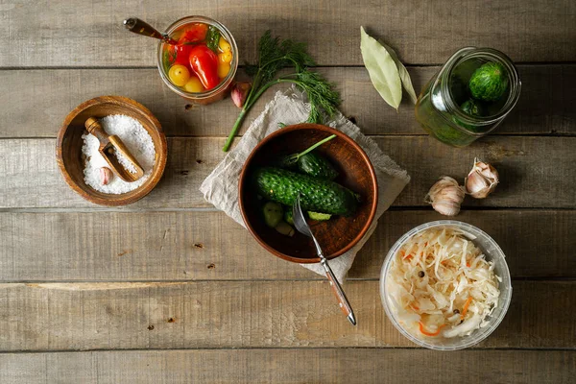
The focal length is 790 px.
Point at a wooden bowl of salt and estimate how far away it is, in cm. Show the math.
Location: (90, 163)
Endpoints: (60, 169), (161, 130)
Size in pixels = sqrt((161 - 60)**2 + (169 - 130)**2) = 108 px
Physical size ~ 15.0 cm
Distance from the camera = focal length * physical size / size in pixels = 790 * 15.0 / 108 = 109.7 cm
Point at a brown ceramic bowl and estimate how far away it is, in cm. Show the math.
Location: (348, 178)
Endpoints: (300, 262), (323, 126)
Size in pixels = sqrt((323 - 300)**2 + (262 - 126)**2) = 138 px
Physical size ~ 18.6 cm
Distance from the camera = focal length * physical size / size in pixels = 790 * 18.6 / 138 = 106.5 cm
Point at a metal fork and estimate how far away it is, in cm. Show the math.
Location: (323, 260)
Endpoints: (294, 202), (355, 324)
Size in pixels = sqrt((355 - 294)**2 + (324 - 202)**2) = 136 px
Physical size ~ 18.0 cm
Distance from the camera = focal length * physical size / size in pixels = 790 * 18.0 / 136 = 104.6 cm
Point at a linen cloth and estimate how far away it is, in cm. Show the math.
Location: (290, 115)
Endpoints: (230, 152), (401, 190)
Size in pixels = sqrt((401 - 230)**2 + (190 - 152)**2) = 175 px
Physical size ~ 24.4 cm
Distance from the camera = focal length * physical size / size in pixels = 790 * 24.4 / 175 = 110.1 cm
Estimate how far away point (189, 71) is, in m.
1.060
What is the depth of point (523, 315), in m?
1.118
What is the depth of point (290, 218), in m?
1.058
